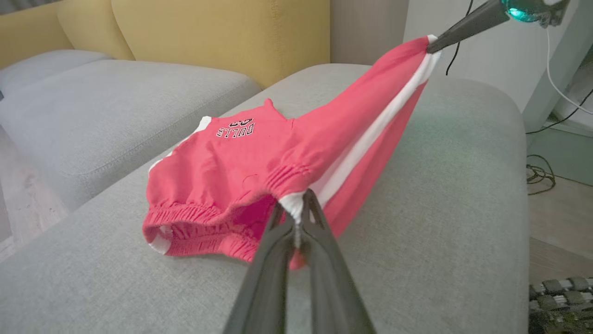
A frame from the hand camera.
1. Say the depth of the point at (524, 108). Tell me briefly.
Maybe 78 cm.
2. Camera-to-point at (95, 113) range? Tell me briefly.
I'd estimate 54 cm.
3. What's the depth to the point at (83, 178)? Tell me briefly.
42 cm or so.
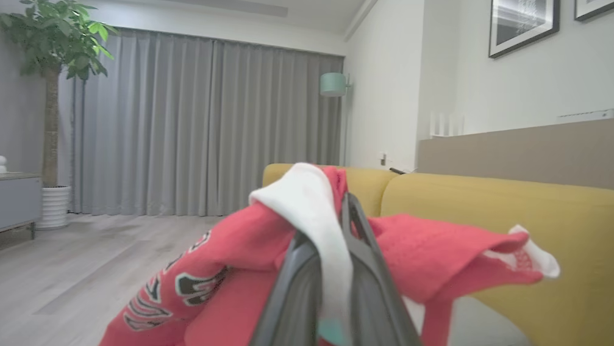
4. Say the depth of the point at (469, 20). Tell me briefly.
Maybe 182 cm.
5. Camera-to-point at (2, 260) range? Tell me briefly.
I'd estimate 183 cm.
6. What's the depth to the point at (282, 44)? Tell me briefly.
359 cm or so.
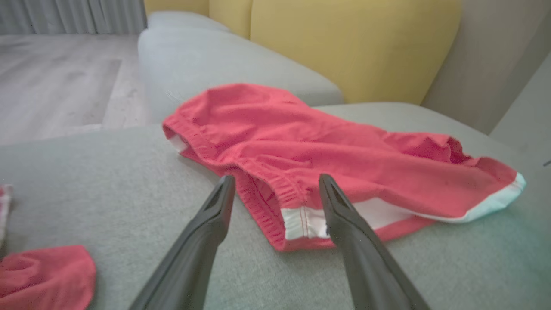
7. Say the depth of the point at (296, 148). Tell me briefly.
Maybe 20 cm.
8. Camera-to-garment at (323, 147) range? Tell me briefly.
I'd estimate 20 cm.
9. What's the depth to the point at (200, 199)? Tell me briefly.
18 cm or so.
